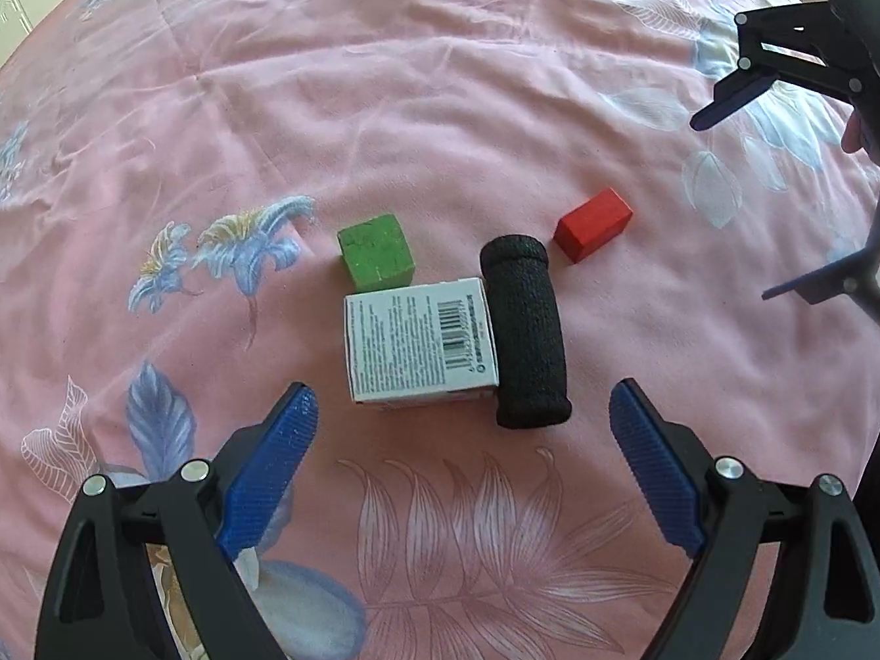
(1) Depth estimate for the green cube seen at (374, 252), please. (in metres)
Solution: 0.179 metres
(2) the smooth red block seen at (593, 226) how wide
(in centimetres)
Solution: 2.4 centimetres
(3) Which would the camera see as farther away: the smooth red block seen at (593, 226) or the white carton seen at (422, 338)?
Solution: The smooth red block
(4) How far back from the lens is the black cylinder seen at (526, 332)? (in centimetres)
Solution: 16.2 centimetres
